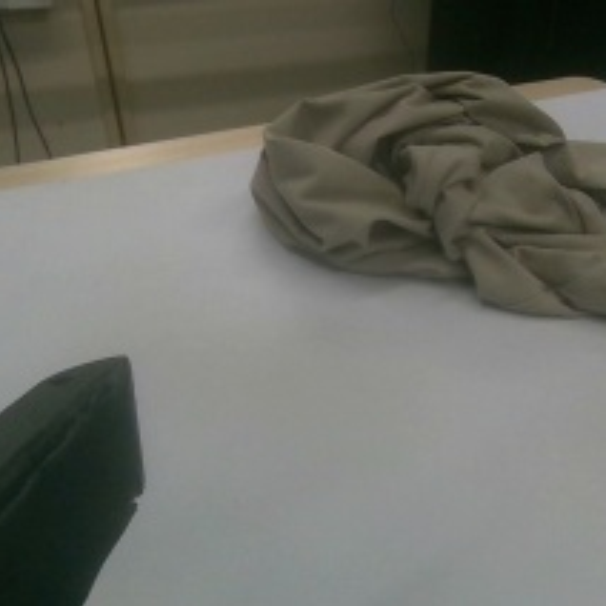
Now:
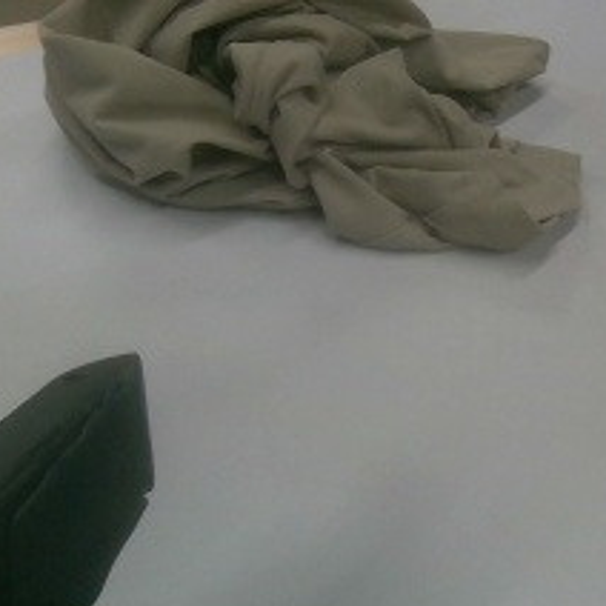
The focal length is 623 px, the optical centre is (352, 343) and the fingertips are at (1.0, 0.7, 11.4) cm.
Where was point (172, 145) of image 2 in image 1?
[357, 221]
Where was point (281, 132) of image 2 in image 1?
[443, 215]
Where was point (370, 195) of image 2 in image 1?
[514, 268]
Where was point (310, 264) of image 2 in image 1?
[457, 323]
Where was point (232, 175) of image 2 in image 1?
[399, 248]
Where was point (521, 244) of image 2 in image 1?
out of view
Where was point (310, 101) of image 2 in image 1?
[468, 191]
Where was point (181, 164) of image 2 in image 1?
[362, 236]
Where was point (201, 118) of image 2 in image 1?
[380, 202]
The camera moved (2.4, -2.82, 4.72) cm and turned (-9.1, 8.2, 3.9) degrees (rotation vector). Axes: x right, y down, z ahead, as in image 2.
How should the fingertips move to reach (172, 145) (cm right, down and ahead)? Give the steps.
Match in image 1: (357, 221)
Lens distortion: small
With the camera's turn undone = (357, 221) rotated by (9.1, -8.2, -3.9) degrees = (253, 115)
Disparity in x = 253 − 172 = 81 px
Pixels from centre = 253 − 352 = -99 px
Depth = (focal length × move right − pixels from centre × move ahead) / disparity = (623 × 2.4 − (-99) × 4.72) / 81 = (1495.2 − (-467.28)) / 81 = 1962.48 / 81 = 24.2 cm
Right of the camera = (x − centre x) × depth / focal length = (172 − 352) × 24.2 / 623 = -7.0 cm
Down from the camera = (y − centre y) × depth / focal length = (145 − 343) × 24.2 / 623 = -7.7 cm
Offset = (right, down, depth) − fingertips = (-7.0, -7.7, 24.2) − (1.0, 0.7, 11.4) = (-8.0, -8.4, 12.8) cm
Is that point where the fingertips would close? no
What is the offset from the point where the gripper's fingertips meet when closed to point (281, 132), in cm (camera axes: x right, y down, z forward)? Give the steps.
Match in image 1: (443, 215)
Lens distortion: small
With the camera's turn undone = (443, 215) rotated by (9.1, -8.2, -3.9) degrees = (343, 106)
Disparity in x = 343 − 281 = 62 px
Pixels from centre = 343 − 352 = -9 px
Depth = (focal length × move right − pixels from centre × move ahead) / disparity = (623 × 2.4 − (-9) × 4.72) / 62 = (1495.2 − (-42.48)) / 62 = 1537.68 / 62 = 24.8 cm
Right of the camera = (x − centre x) × depth / focal length = (281 − 352) × 24.8 / 623 = -2.8 cm
Down from the camera = (y − centre y) × depth / focal length = (132 − 343) × 24.8 / 623 = -8.4 cm
Offset = (right, down, depth) − fingertips = (-2.8, -8.4, 24.8) − (1.0, 0.7, 11.4) = (-3.8, -9.1, 13.4) cm
Is that point where the fingertips would close? no
